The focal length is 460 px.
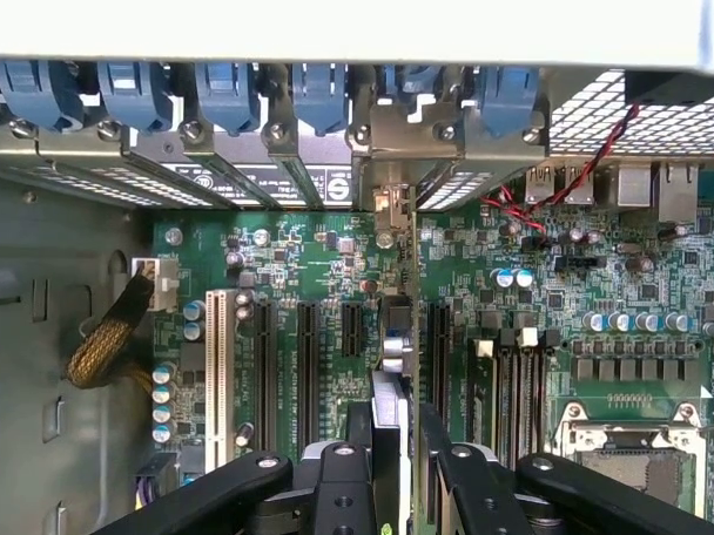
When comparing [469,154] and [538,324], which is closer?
[469,154]

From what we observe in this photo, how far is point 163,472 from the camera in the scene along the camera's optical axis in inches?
8.01

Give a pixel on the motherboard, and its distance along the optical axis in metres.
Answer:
(499, 282), 0.216 metres

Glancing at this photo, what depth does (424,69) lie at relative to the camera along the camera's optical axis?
100 millimetres

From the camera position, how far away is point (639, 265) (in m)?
0.213

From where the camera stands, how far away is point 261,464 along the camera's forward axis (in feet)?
0.333

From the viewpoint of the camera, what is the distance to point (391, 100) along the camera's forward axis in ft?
0.364

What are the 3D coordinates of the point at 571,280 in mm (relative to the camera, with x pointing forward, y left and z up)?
(222, -103, -7)

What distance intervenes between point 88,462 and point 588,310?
0.753ft

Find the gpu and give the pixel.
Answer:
(391, 394)

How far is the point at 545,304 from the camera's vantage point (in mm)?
222

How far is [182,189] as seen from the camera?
16.6 cm

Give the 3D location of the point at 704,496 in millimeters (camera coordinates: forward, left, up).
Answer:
(222, -170, -112)

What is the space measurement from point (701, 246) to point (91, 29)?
10.24 inches

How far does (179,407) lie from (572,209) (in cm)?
20.9

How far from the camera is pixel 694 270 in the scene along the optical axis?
8.76 inches

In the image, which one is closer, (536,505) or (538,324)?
(536,505)

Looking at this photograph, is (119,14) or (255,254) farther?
(255,254)

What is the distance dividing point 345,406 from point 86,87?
168 mm
